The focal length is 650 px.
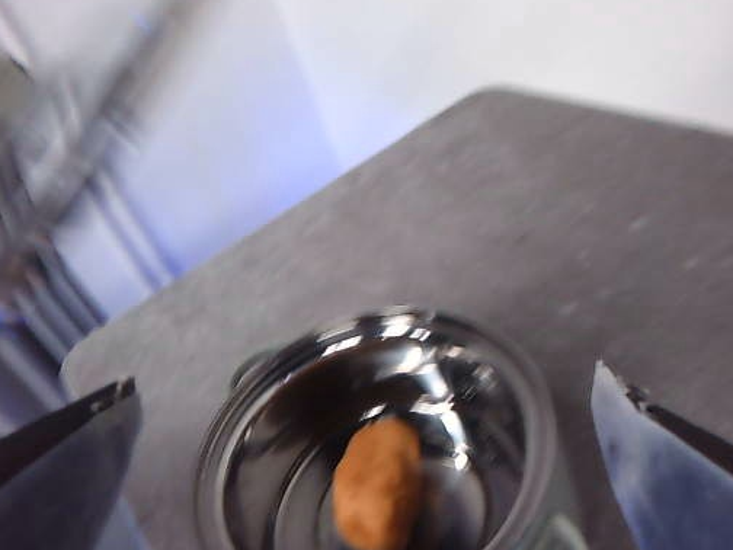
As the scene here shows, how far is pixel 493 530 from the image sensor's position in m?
0.445

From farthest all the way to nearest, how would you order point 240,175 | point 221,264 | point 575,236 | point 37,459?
point 240,175, point 221,264, point 575,236, point 37,459

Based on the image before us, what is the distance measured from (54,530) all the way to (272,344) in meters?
0.631

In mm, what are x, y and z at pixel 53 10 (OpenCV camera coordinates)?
(-579, -489, 1218)

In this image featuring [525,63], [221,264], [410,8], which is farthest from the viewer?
[410,8]

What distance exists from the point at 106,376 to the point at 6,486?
2.395ft

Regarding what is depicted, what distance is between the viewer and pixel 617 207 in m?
0.732

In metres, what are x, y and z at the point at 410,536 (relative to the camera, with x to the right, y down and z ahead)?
(0.031, 0.184, 0.464)

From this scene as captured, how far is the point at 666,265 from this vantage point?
64.2 cm

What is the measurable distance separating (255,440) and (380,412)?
0.105 m

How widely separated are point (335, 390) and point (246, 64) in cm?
114.7

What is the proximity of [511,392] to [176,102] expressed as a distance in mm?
1214

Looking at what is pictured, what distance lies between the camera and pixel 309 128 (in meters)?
1.649

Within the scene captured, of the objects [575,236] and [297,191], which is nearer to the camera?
[575,236]

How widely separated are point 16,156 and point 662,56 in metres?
0.737

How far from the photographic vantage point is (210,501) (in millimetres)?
429

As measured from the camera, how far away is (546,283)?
674 millimetres

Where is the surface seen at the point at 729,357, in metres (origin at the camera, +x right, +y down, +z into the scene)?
(0.300, 0.068, 0.544)

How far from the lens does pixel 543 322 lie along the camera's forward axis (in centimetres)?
63.4

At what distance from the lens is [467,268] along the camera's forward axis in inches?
28.70

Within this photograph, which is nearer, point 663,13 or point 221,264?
point 663,13

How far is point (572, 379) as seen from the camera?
57.3 cm

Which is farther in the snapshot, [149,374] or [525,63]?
[525,63]
